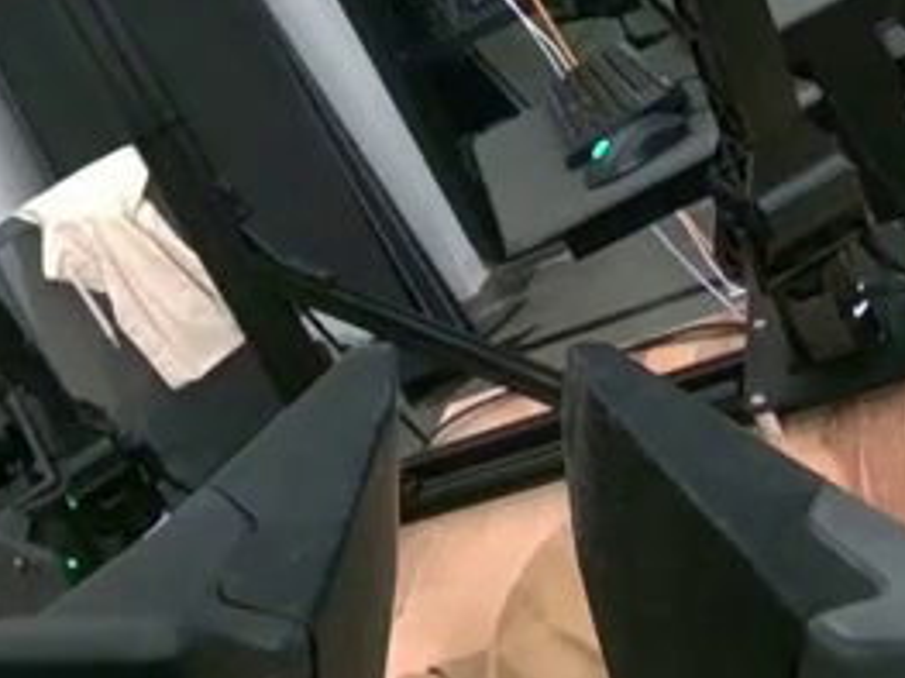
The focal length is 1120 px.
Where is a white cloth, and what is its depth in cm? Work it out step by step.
Position in the image: (111, 249)
Edges: (69, 176), (188, 381)
Apparent span = √((188 − 69)² + (381 − 176)²) = 237 px
Real span ≈ 43.7 cm
Depth = focal length × real span / apparent span = 1120 × 43.7 / 237 = 206.5 cm
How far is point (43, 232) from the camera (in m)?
2.003
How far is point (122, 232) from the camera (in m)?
2.028
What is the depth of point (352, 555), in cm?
6.9
